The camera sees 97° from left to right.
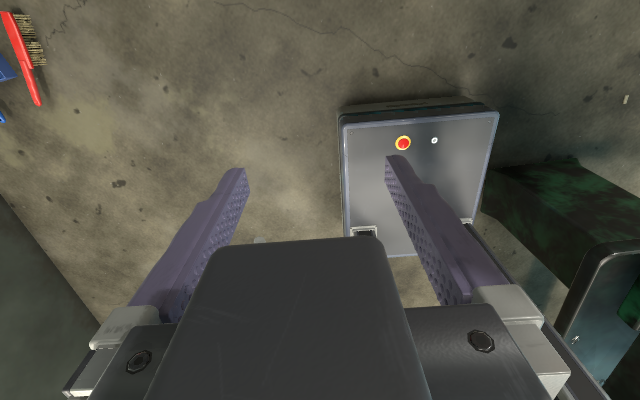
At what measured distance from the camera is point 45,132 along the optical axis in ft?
3.687

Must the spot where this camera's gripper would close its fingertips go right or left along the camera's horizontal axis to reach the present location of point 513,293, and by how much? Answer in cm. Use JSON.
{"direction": "right", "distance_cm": 5.3}

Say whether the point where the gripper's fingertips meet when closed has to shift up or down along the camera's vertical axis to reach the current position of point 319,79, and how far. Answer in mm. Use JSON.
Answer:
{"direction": "up", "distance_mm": 425}

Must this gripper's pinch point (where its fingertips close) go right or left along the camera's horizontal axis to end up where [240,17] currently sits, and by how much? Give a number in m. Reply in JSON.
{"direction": "left", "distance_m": 0.260}

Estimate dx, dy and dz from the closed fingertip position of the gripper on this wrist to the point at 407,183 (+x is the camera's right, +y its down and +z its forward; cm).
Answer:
(4.3, 0.8, -3.6)

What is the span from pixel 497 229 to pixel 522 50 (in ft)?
2.626

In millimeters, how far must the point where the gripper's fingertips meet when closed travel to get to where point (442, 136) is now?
832

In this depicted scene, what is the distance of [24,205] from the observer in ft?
4.251

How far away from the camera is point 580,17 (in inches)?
37.27

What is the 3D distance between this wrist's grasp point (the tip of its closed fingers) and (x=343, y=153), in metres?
0.760

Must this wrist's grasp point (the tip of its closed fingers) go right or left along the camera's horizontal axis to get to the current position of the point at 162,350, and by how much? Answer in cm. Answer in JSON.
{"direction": "left", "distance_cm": 3.0}

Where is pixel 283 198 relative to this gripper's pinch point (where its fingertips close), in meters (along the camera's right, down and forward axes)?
(-0.164, 0.008, 1.125)

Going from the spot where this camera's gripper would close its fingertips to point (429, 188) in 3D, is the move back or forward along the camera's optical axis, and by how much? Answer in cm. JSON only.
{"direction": "back", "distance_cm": 4.3}

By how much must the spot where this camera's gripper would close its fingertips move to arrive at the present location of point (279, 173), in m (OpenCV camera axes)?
(-0.173, -0.100, 1.060)

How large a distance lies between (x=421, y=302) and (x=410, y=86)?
48.26 inches

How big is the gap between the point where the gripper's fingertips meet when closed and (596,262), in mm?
885

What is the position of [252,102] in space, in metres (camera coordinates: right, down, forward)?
(-0.256, -0.370, 1.074)

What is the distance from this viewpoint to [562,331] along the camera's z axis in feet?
2.773

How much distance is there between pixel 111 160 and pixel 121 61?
41.3cm

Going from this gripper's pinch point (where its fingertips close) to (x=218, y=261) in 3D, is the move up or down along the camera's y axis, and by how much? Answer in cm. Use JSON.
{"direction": "down", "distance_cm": 2.6}
